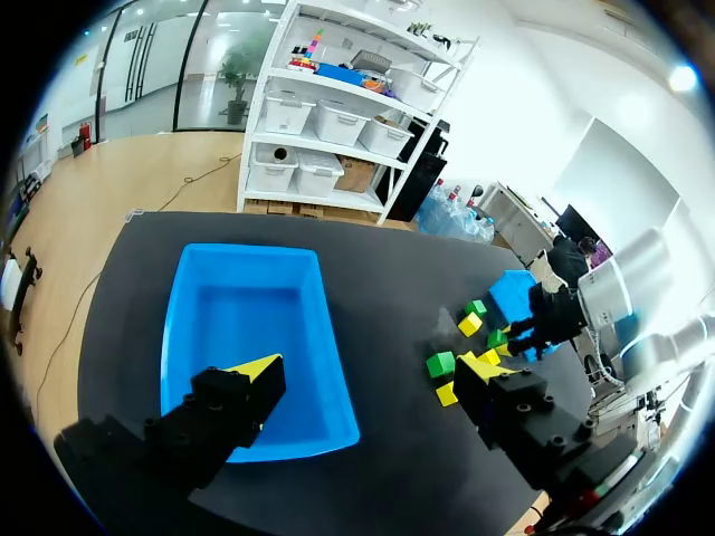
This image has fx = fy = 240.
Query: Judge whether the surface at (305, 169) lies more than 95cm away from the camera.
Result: Yes.
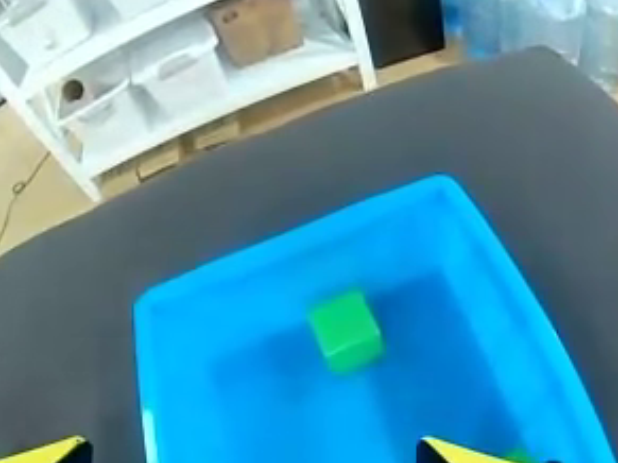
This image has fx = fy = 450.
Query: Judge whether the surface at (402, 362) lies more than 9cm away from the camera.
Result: Yes.
